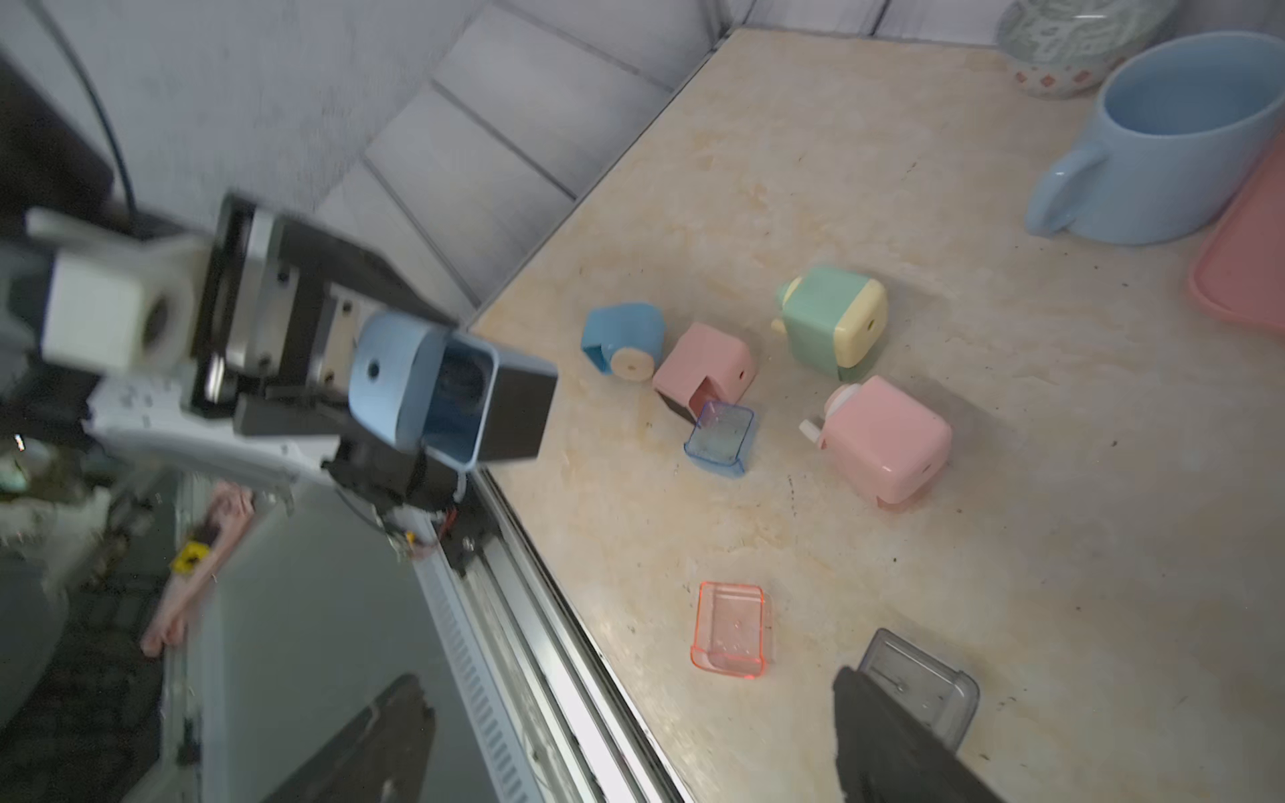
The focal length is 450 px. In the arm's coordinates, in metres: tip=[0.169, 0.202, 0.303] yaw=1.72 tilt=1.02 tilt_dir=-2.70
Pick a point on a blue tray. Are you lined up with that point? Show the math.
Blue tray: at (719, 430)
Where the gripper would land if lowered straight down: (807, 688)
Error right in the image ≈ -0.047 m
Error up in the image ≈ 0.204 m
Image right, in the arm's axes = (cos(yaw), sin(yaw)) = (cos(1.72), sin(1.72)) = (-0.149, 0.989)
Image up, in the arm's axes = (-sin(yaw), cos(yaw)) = (-0.989, -0.149)
Move = error right × image right + error up × image up = -0.047 × (-0.149, 0.989) + 0.204 × (-0.989, -0.149) = (-0.195, -0.077) m
Goal = tip + move = (0.169, 0.202) + (-0.195, -0.077) = (-0.026, 0.125) m
Distance to move = √((-0.195)² + (-0.077)²) = 0.210 m
Lined up (within 0.02 m)? 0.210 ≥ 0.02, so no
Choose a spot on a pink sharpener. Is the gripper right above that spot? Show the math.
Pink sharpener: at (705, 365)
Where the gripper would land if lowered straight down: (807, 688)
Error right in the image ≈ -0.042 m
Error up in the image ≈ 0.242 m
Image right, in the arm's axes = (cos(yaw), sin(yaw)) = (cos(1.72), sin(1.72)) = (-0.149, 0.989)
Image up, in the arm's axes = (-sin(yaw), cos(yaw)) = (-0.989, -0.149)
Move = error right × image right + error up × image up = -0.042 × (-0.149, 0.989) + 0.242 × (-0.989, -0.149) = (-0.233, -0.078) m
Goal = tip + move = (0.169, 0.202) + (-0.233, -0.078) = (-0.064, 0.124) m
Distance to move = √((-0.233)² + (-0.078)²) = 0.246 m
Lined up (within 0.02 m)? 0.246 ≥ 0.02, so no
